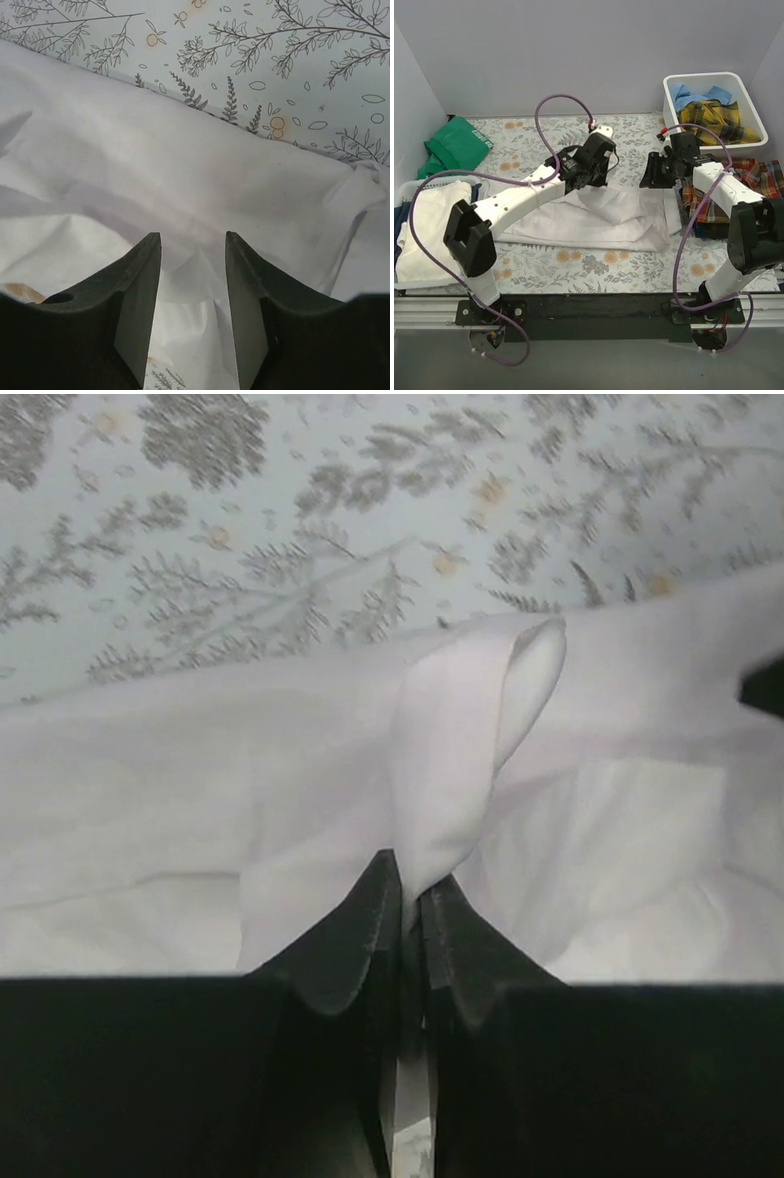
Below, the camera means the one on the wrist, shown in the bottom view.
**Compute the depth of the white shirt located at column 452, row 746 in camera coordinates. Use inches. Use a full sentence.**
Measured from the camera, the white shirt located at column 452, row 746 is 5.6 inches away.

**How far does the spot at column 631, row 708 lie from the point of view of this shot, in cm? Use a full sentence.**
The distance between the lens and the spot at column 631, row 708 is 30.6 centimetres.

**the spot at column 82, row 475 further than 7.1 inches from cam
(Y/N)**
Y.

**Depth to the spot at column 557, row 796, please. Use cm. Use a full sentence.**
Looking through the camera, the spot at column 557, row 796 is about 30.7 centimetres away.

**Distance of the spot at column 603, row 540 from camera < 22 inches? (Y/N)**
Y.

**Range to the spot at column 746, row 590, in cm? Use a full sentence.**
From the viewpoint of this photo, the spot at column 746, row 590 is 30.6 centimetres away.

